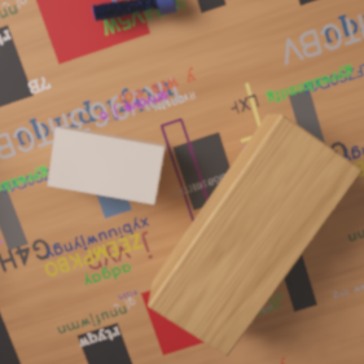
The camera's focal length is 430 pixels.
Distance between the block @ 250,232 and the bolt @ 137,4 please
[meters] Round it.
Around 0.11 m, point to point.
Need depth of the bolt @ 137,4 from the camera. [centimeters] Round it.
Roughly 19 cm from the viewpoint.
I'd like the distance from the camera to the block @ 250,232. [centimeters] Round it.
The block @ 250,232 sits about 18 cm away.
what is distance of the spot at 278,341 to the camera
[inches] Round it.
Depth: 9 in.
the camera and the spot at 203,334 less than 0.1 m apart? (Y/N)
N
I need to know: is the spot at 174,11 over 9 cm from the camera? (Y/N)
Y
